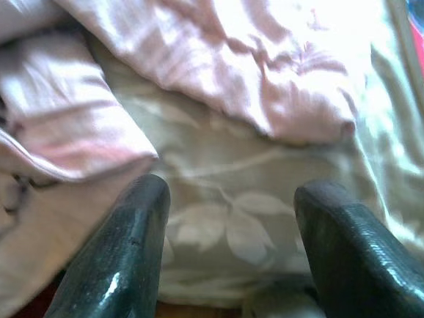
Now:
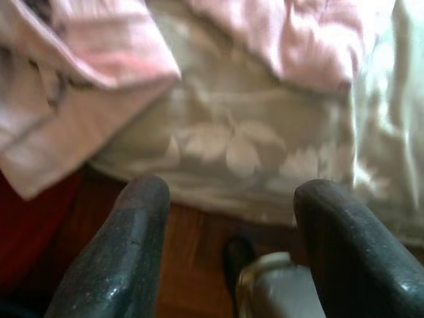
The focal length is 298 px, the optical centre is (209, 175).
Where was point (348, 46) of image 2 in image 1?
[338, 88]
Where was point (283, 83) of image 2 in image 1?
[276, 141]
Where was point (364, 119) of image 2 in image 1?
[380, 163]
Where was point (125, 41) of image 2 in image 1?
[88, 128]
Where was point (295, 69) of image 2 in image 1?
[285, 122]
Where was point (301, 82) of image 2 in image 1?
[296, 135]
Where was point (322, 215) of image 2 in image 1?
on the gripper
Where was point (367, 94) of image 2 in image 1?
[374, 137]
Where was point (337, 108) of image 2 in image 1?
[345, 157]
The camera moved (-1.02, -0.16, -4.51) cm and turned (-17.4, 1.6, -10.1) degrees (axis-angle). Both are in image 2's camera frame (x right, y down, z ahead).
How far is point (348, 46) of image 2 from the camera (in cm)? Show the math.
Same point in image 1: (338, 88)
Lens distortion: small
With the camera's turn undone = (338, 88) rotated by (17.4, -1.6, 10.1) degrees = (368, 7)
Parallax in y = 7 − 46 = -39 px
Pixels from centre = 7 − 175 = -168 px
Depth = (focal length × move down − pixels from centre × move ahead) ÷ parallax = (298 × (-0.16) − (-168) × (-4.51)) ÷ (-39) = (-47.68 − 757.68) ÷ (-39) = -805.36 ÷ (-39) = 20.7 cm
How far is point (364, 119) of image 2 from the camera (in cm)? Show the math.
Same point in image 1: (380, 163)
Lens distortion: small
With the camera's turn undone = (380, 163) rotated by (17.4, -1.6, 10.1) degrees = (384, 101)
Parallax in x = 384 − 364 = 20 px
Pixels from centre = 384 − 209 = 175 px
Depth = (focal length × move right − pixels from centre × move ahead) ÷ parallax = (298 × (-1.02) − 175 × (-4.51)) ÷ 20 = (-303.96 − (-789.25)) ÷ 20 = 485.29 ÷ 20 = 24.3 cm
